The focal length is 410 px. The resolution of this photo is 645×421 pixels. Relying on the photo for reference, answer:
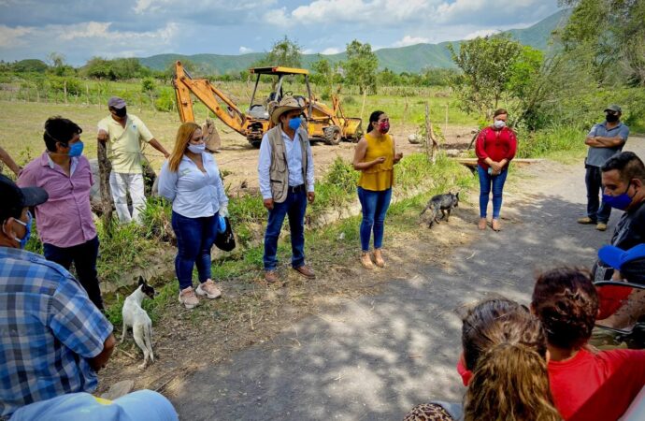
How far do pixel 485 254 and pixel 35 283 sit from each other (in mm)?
5293

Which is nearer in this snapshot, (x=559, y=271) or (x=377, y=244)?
(x=559, y=271)

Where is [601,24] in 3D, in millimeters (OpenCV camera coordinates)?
(14612, -9717, 21281)

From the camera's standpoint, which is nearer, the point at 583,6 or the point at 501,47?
the point at 501,47

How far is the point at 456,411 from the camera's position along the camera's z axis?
1504mm

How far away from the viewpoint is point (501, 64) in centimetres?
1189

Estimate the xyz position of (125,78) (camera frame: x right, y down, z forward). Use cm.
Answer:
(-2379, -1599, 4912)

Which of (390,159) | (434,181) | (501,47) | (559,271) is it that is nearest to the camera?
(559,271)

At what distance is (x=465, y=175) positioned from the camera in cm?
935

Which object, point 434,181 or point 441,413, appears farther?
point 434,181

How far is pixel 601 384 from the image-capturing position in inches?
62.0

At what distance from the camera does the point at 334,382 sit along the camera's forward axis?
313 cm

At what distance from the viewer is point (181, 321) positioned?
3904 mm

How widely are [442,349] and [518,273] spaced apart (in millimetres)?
2097

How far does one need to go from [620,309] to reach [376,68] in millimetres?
36580

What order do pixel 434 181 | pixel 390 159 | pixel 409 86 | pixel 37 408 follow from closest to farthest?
pixel 37 408, pixel 390 159, pixel 434 181, pixel 409 86

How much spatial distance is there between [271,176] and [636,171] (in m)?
3.03

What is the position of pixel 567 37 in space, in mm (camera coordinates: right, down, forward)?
(13406, -9423, 22203)

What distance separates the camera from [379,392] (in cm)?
300

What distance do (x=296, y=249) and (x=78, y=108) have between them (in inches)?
974

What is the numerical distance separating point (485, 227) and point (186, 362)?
4.99 meters

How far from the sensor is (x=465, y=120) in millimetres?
23625

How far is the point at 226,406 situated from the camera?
2.89 m
